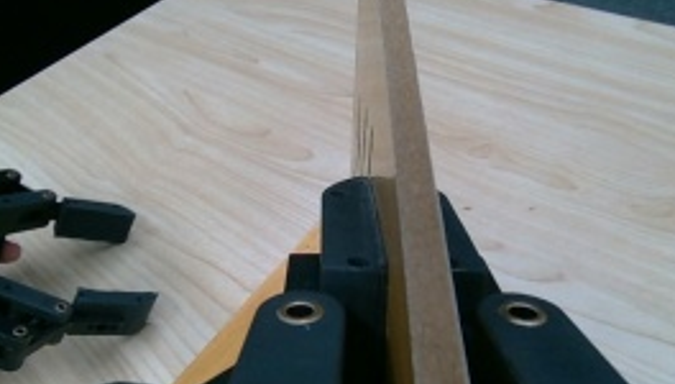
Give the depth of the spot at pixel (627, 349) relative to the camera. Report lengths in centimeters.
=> around 23.6 centimeters
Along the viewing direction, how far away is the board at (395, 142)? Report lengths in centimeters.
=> around 8.7 centimeters
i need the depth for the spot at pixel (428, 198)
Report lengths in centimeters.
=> around 7.9 centimeters
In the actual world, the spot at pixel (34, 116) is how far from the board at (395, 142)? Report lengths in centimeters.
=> around 44.1 centimeters
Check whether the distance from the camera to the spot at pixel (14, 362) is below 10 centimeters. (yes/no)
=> no
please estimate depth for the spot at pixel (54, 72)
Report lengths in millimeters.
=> around 491 millimeters
